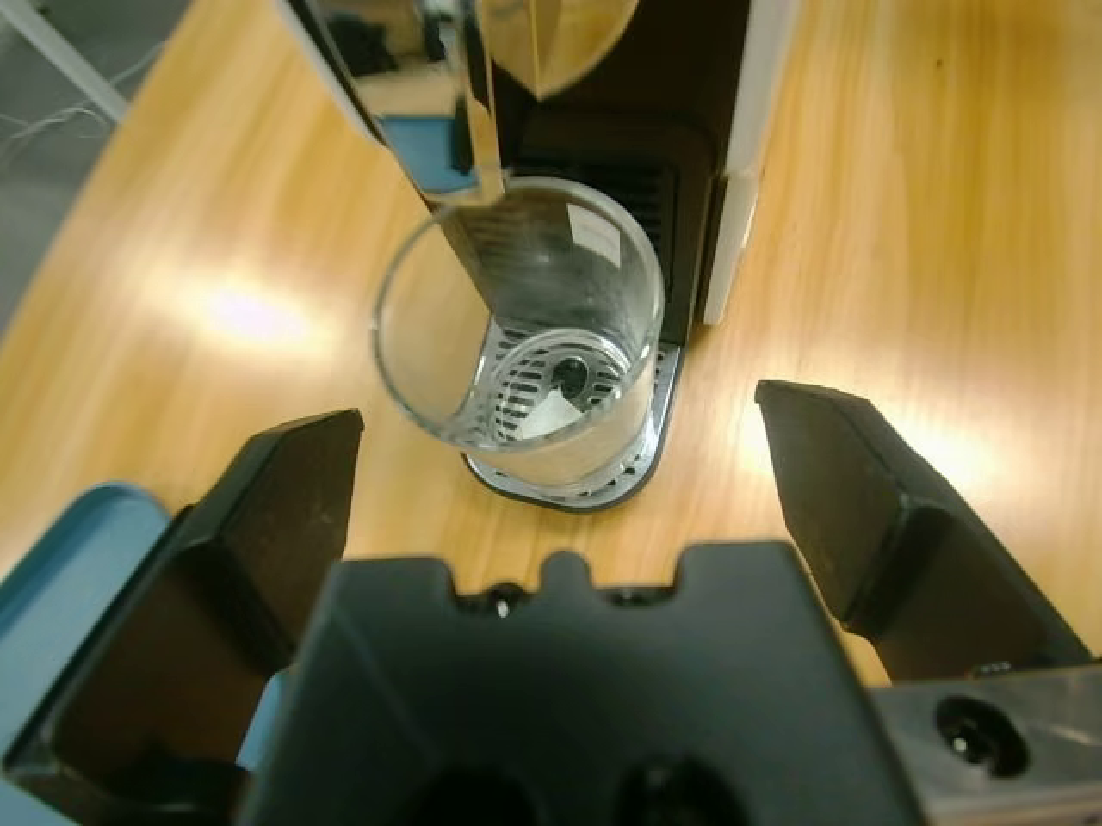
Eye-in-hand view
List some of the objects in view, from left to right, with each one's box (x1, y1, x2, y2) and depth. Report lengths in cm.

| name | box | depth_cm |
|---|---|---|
| blue plastic tray | [0, 484, 169, 826] | 24.9 |
| coffee machine | [277, 0, 799, 511] | 10.4 |

